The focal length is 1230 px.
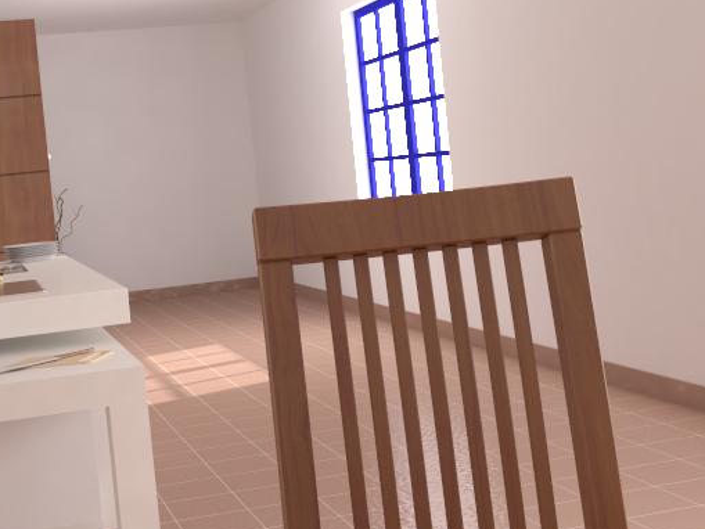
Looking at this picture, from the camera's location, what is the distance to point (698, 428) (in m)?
4.65

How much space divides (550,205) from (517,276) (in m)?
0.08

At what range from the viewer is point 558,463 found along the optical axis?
170 inches

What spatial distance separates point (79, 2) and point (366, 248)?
835 centimetres

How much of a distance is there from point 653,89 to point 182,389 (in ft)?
9.33

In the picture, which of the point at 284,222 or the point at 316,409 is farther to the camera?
the point at 316,409

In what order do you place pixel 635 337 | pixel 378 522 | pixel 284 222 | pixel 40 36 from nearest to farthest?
pixel 284 222
pixel 378 522
pixel 635 337
pixel 40 36

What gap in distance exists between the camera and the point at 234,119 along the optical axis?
449 inches

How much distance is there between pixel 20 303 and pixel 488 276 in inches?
93.3

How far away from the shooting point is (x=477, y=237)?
4.14 ft

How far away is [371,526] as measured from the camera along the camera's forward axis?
375 cm

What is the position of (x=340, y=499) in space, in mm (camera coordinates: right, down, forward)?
(-44, 766, 4077)

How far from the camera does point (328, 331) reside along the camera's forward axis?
26.5 feet

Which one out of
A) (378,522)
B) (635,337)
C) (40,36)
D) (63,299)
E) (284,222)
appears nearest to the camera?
(284,222)

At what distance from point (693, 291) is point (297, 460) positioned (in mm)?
3930

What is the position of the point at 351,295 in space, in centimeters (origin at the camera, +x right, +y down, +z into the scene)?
(-1, 23, 910)

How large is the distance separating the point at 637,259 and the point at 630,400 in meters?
0.58

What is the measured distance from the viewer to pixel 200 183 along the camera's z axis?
1133 cm

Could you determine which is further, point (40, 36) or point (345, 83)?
point (40, 36)

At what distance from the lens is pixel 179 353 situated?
7.66m

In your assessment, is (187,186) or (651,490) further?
(187,186)

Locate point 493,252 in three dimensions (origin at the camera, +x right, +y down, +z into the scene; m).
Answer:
(0.75, -0.07, 6.61)

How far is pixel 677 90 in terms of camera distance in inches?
189
